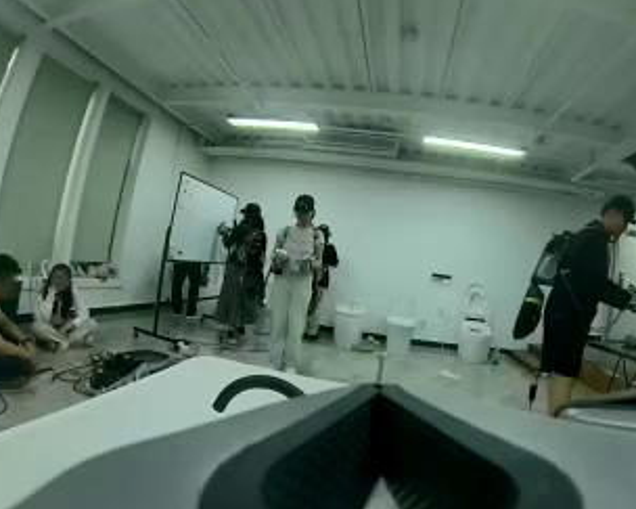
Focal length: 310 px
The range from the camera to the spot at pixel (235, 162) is 482.9 cm.
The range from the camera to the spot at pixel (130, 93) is 331.0 cm.
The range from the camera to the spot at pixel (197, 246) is 339.2 cm.
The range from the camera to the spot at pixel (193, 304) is 384.4 cm.
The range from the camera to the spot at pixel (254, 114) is 376.2 cm.
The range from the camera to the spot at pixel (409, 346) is 377.9 cm.
